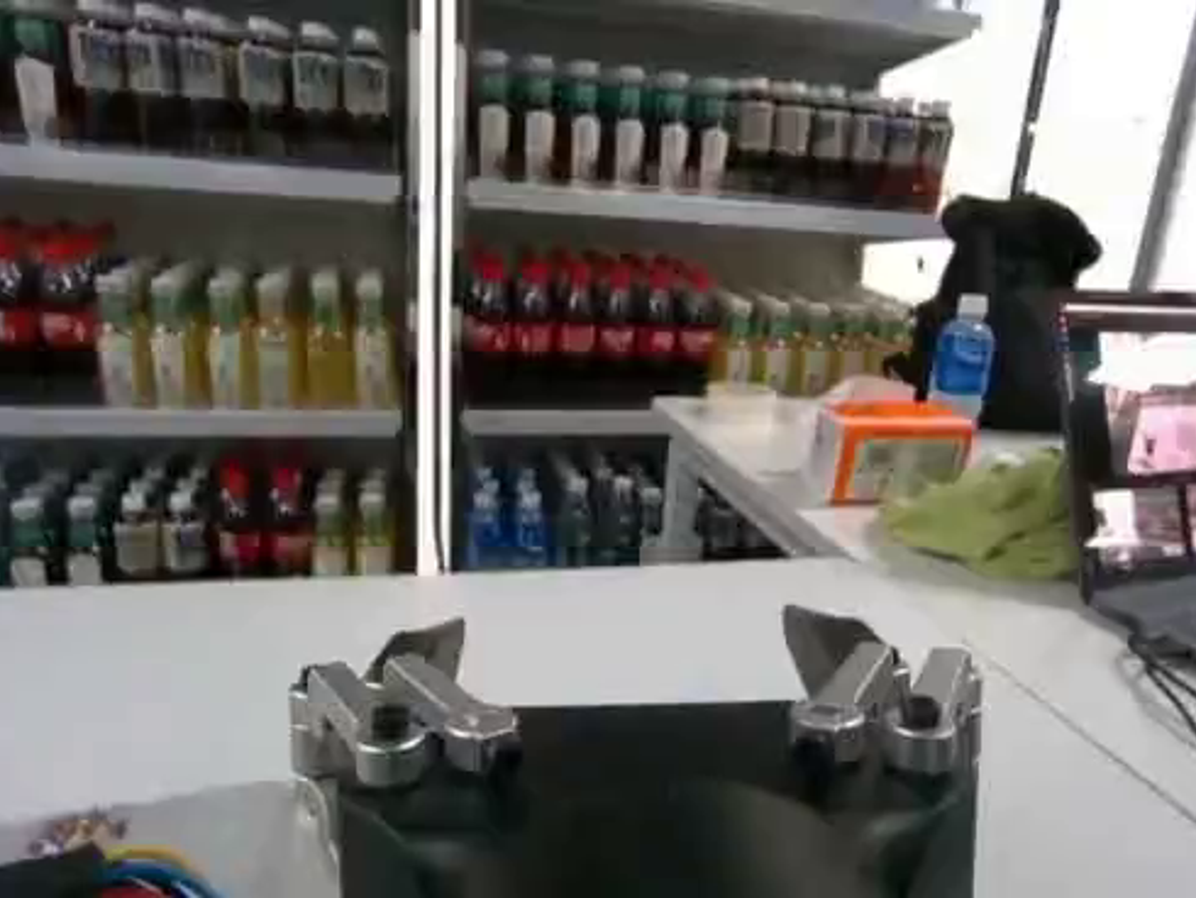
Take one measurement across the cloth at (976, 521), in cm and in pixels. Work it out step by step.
Physical span: about 9.3 cm
Edges: (970, 469), (983, 571)
Apparent span = sqrt((983 - 970)^2 + (571 - 469)^2) = 103 px
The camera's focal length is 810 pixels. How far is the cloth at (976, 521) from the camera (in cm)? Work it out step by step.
Distance from the camera = focal length * physical span / apparent span = 810 * 9.3 / 103 = 73.1 cm
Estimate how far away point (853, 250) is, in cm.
178.6
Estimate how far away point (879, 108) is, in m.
1.391
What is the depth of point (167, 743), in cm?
39.9
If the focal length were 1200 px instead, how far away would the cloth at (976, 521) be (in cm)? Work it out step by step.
Distance from the camera = focal length * physical span / apparent span = 1200 * 9.3 / 103 = 108.3 cm
